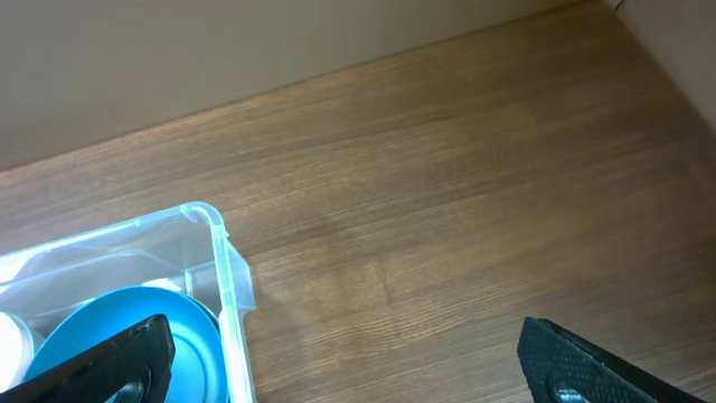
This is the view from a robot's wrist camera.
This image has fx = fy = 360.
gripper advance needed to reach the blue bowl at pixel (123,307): 22 centimeters
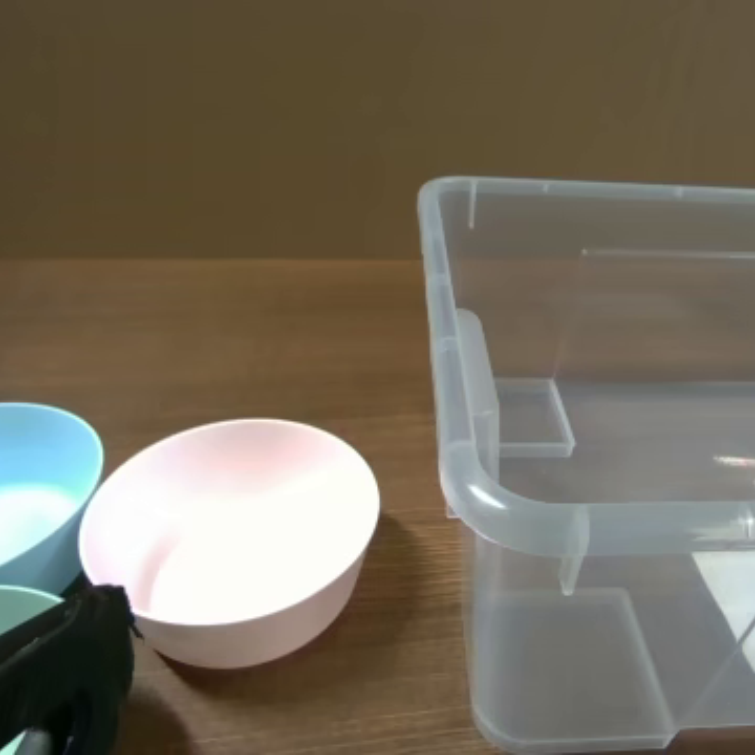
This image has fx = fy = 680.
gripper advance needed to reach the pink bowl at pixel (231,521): 19 centimeters
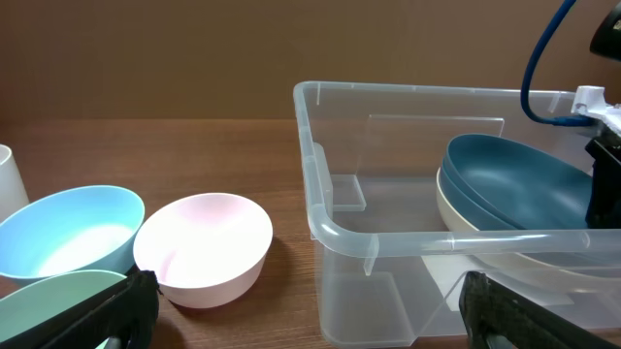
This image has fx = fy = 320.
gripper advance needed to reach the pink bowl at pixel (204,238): 19 centimeters
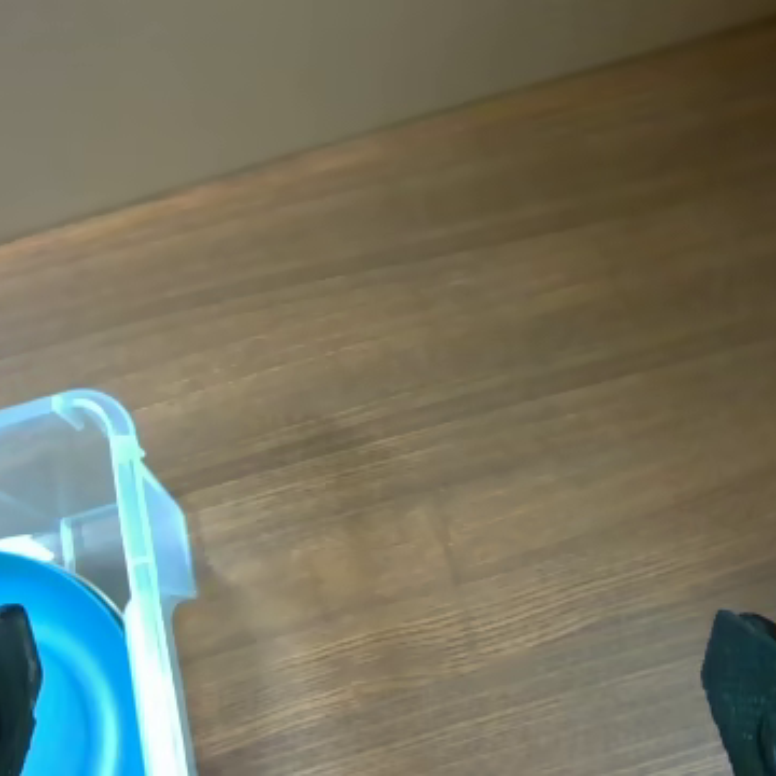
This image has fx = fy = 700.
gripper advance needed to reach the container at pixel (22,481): 24 centimeters
